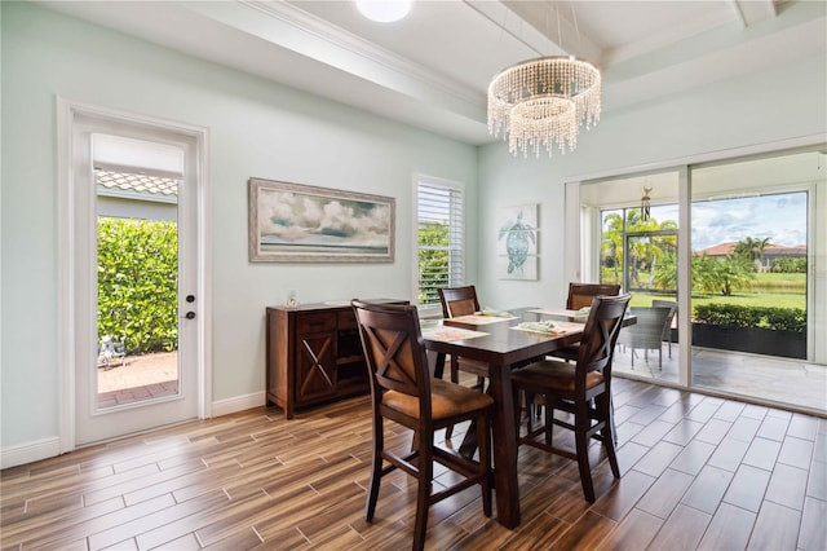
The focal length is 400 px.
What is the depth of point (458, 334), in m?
2.33
